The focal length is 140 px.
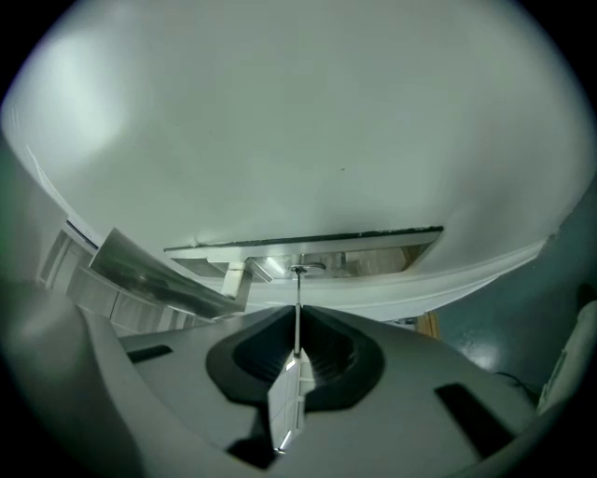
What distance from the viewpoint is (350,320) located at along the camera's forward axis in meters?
0.075

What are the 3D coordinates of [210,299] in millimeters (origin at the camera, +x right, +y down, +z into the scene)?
(-73, 49, 97)

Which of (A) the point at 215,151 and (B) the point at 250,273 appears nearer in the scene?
(A) the point at 215,151

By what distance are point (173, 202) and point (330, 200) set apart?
0.106 meters

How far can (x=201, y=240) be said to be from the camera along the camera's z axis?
112 mm

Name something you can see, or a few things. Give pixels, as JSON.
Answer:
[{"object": "white tag", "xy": [287, 400]}, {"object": "thin key", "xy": [298, 290]}, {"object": "keyhole", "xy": [298, 270]}, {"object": "lock plate", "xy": [381, 255]}]

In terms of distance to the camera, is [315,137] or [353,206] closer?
[315,137]

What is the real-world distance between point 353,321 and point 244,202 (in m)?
0.095

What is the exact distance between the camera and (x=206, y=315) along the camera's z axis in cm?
10.0

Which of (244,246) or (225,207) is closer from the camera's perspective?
(225,207)

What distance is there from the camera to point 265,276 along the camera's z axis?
150mm

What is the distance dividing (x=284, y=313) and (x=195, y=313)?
3.15 inches

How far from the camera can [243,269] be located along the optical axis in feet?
0.461

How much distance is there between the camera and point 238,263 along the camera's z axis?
0.448 ft

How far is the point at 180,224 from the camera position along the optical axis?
0.097 meters

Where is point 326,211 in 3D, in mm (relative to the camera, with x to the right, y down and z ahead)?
(14, -15, 79)

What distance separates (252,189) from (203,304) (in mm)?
95

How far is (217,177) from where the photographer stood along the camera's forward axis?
6.5 centimetres
